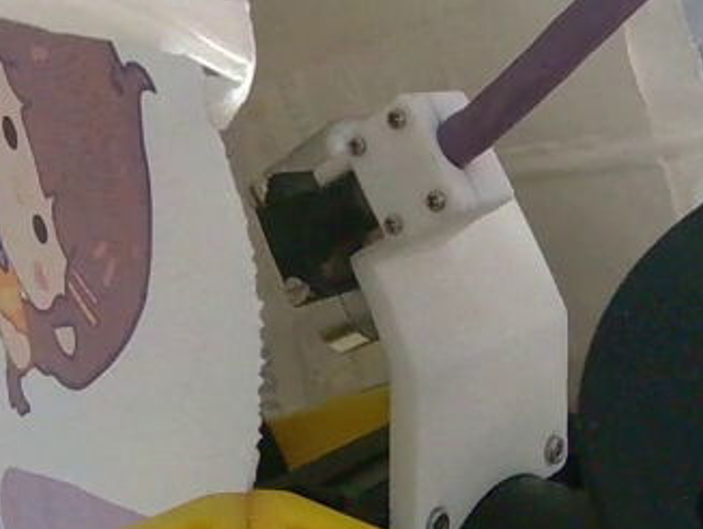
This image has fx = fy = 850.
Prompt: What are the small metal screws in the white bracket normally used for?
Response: Fastening parts together.

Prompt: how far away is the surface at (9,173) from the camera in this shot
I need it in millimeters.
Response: 134

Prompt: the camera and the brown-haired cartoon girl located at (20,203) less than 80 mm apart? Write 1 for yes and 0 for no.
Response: 0

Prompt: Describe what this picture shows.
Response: A white bracket with a purple rod and a small dark module stands next to a white package printed with a brown-haired cartoon character, with yellow and black parts around them.

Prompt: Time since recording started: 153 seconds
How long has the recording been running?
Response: The recording has been running for 153 seconds.

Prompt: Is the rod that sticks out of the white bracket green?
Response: No, it's purple.

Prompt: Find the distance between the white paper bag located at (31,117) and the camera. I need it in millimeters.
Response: 125

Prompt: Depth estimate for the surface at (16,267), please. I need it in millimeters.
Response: 139

